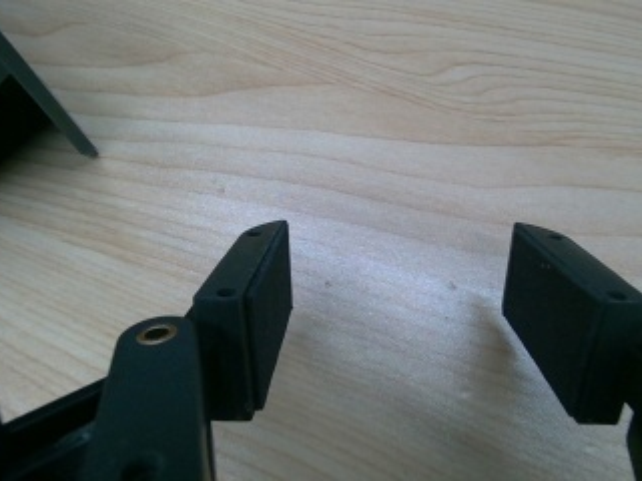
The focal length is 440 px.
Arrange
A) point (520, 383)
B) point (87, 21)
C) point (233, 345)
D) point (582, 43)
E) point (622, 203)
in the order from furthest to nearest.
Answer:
point (87, 21) > point (582, 43) > point (622, 203) > point (520, 383) > point (233, 345)

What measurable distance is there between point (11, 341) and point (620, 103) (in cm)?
19.7

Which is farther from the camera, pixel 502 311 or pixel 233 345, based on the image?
pixel 502 311

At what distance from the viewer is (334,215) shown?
128 millimetres

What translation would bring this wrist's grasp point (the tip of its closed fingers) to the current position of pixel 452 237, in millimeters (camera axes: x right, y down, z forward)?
(18, -7, 10)

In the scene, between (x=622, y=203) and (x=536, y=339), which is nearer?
(x=536, y=339)

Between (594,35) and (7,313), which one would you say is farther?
(594,35)

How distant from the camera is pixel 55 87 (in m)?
0.166

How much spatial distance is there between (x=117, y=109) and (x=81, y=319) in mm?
76

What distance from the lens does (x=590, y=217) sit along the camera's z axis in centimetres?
12.0

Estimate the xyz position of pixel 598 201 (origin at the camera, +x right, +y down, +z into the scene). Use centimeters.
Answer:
(8.3, -1.2, 12.2)

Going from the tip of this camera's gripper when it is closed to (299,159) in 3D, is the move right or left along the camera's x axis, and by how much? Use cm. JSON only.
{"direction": "left", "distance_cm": 2.6}

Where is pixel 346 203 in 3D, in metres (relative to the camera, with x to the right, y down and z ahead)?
(0.008, -0.011, 0.130)

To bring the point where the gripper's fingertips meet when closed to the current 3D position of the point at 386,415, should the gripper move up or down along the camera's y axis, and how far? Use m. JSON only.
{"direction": "down", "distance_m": 0.035}

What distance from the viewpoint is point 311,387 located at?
0.348 ft

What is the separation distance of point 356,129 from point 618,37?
11.0cm

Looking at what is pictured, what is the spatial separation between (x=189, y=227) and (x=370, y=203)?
0.053m

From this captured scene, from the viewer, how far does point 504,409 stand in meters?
0.098

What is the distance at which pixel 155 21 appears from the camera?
0.180 meters

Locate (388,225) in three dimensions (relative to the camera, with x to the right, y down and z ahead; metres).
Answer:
(0.020, -0.004, 0.125)

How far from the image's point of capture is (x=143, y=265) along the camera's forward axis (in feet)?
0.416

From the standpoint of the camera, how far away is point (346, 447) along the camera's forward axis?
3.89 inches

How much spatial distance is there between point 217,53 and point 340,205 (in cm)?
8.4

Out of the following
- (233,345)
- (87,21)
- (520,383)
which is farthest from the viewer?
(87,21)

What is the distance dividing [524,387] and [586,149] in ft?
0.263

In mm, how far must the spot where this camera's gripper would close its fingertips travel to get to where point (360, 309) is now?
15

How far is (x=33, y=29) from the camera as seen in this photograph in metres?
0.184
